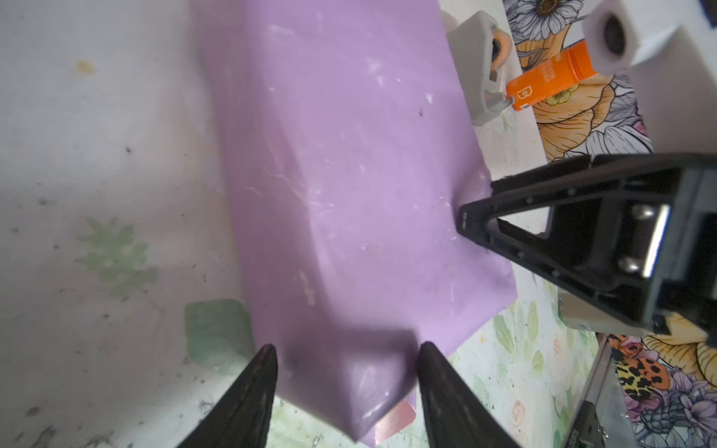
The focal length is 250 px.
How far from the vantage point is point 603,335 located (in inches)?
20.67

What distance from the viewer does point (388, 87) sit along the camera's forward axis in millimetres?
118

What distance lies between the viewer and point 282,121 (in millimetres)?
90

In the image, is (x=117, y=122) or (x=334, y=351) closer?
(x=334, y=351)

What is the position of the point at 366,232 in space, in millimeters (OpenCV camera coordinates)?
(7, 6, 98)

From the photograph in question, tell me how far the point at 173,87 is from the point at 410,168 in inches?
5.21

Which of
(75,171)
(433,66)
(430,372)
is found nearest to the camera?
(430,372)

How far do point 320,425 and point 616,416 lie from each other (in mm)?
628

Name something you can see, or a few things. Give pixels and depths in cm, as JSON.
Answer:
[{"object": "grey tape dispenser", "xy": [475, 77], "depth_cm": 31.5}]

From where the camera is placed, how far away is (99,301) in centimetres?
10.5

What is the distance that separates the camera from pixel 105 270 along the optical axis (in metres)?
0.107

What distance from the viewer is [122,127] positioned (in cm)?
12.0

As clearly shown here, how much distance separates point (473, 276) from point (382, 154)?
0.077 meters

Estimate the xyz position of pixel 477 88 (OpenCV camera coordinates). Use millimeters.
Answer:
(160, -149, 315)

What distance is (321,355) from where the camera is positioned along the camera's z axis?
3.43 inches

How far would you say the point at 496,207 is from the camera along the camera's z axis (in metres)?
0.123

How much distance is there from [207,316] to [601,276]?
0.183m

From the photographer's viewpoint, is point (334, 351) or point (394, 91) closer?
point (334, 351)
